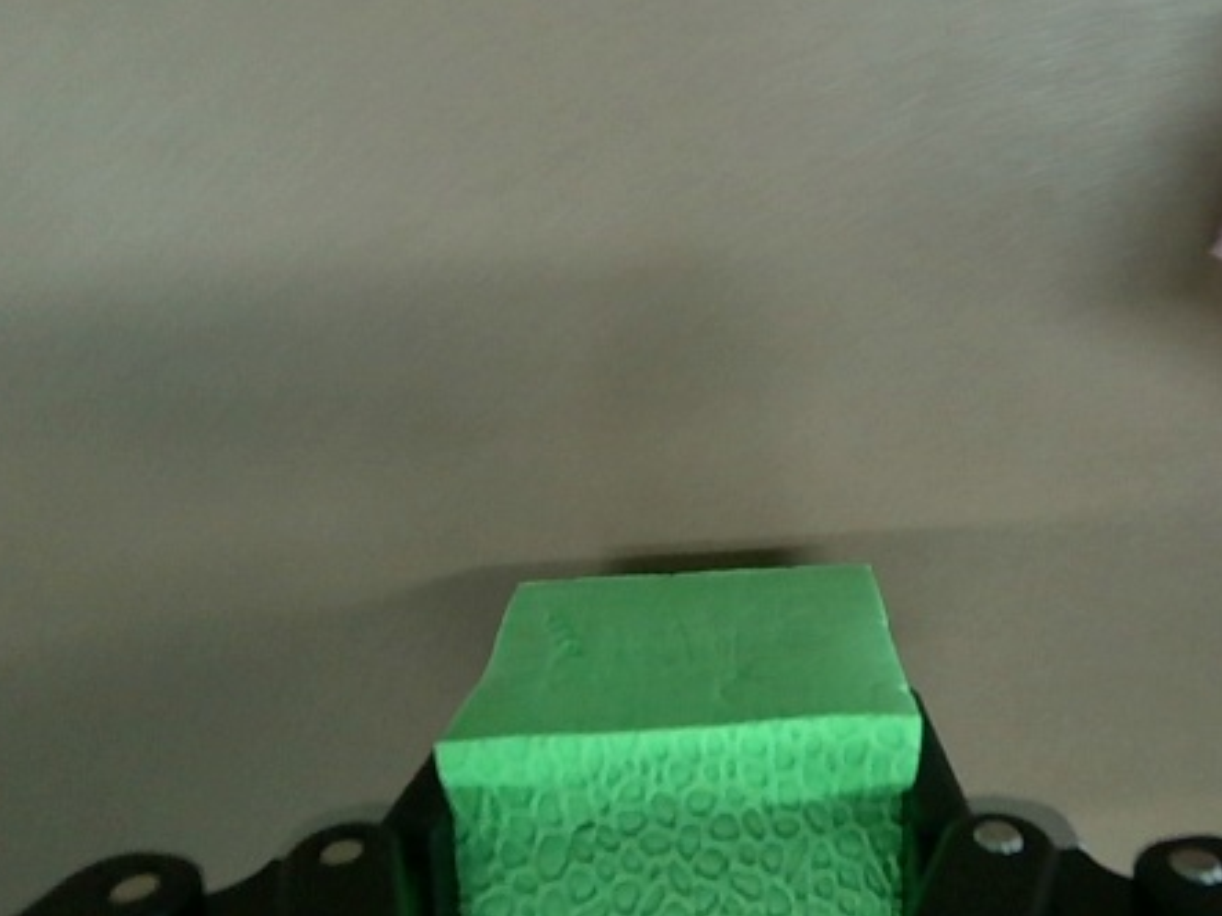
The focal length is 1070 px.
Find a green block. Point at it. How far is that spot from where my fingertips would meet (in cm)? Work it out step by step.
Where the fingertips would meet: pixel (694, 738), depth: about 16.4 cm
Green block: pixel (677, 760), depth: about 12.6 cm
Ahead = object depth - fingertip depth = 12.6 - 16.4 = -3.8 cm
Right of the fingertips: about 0.0 cm
Down from the fingertips: about -1.1 cm
Straight-line distance = sqrt(ahead^2 + right^2 + down^2) = sqrt((-3.8)^2 + 0.0^2 + (-1.1)^2) = 4.0 cm
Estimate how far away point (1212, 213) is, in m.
0.198
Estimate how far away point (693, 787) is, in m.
0.126
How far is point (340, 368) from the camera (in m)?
0.194
